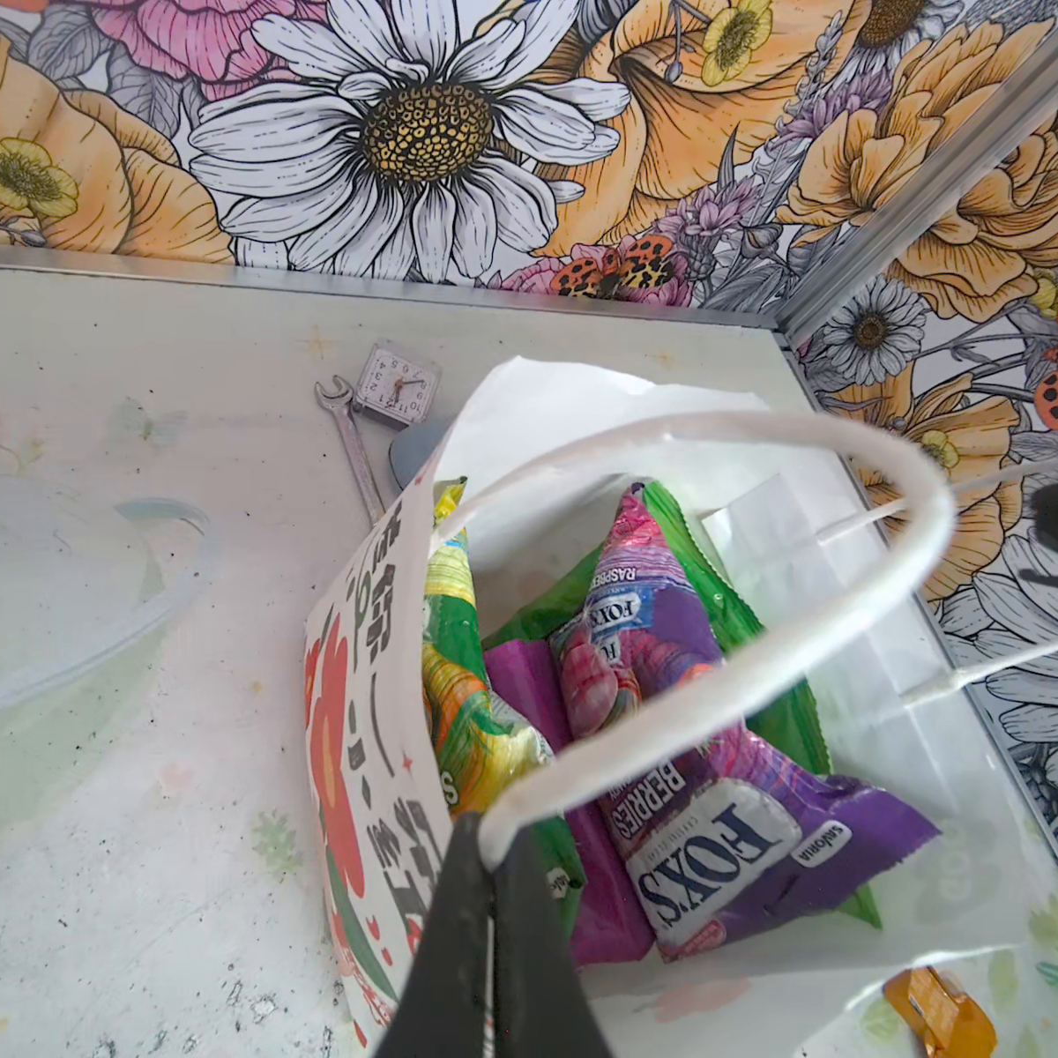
**Is a rightward move in the image the correct choice for getting from the handle at pixel (588, 777) to the small square clock at pixel (400, 380)?**
no

**If the rule is 'grab the metal wrench at pixel (335, 402) unless it is closer to the camera than the handle at pixel (588, 777)', should the metal wrench at pixel (335, 402) be grabbed?**
yes

**In a left-right flipped copy of this picture, which side would the small square clock at pixel (400, 380) be on relative to the handle at pixel (588, 777), left or right?**
right

**To find the metal wrench at pixel (335, 402) in a copy of this photo rotated 180 degrees, should you look on the right or left?**
right

**Which side border of the image, left or right, has more space between it and the metal wrench at pixel (335, 402)?**
right

